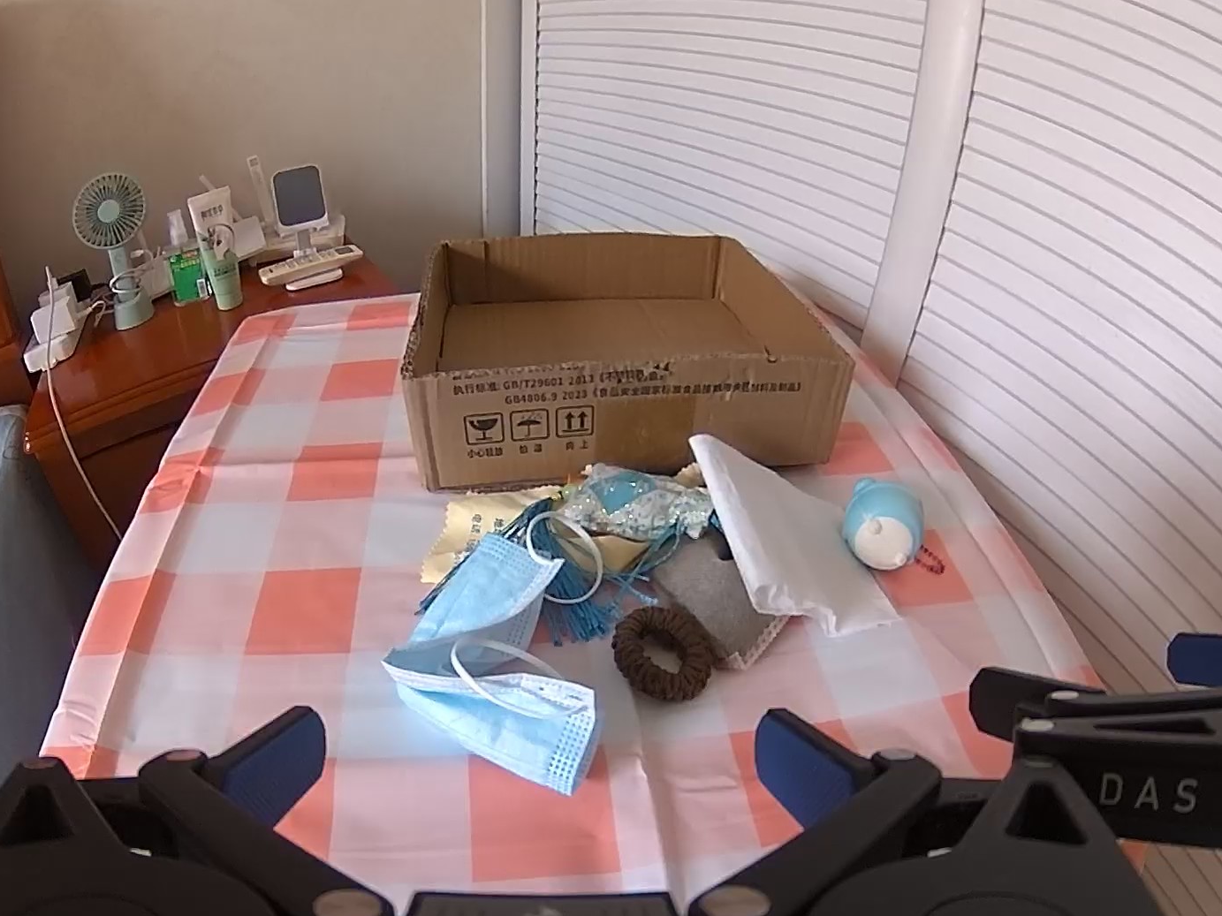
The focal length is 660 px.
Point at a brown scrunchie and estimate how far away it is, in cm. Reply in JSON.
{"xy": [673, 627], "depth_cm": 28.9}
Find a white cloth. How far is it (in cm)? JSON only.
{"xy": [796, 563], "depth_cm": 28.9}
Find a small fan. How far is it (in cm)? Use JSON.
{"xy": [109, 208], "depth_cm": 61.2}
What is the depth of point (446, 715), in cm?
25.1
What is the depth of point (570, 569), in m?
0.311
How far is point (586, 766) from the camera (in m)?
0.240
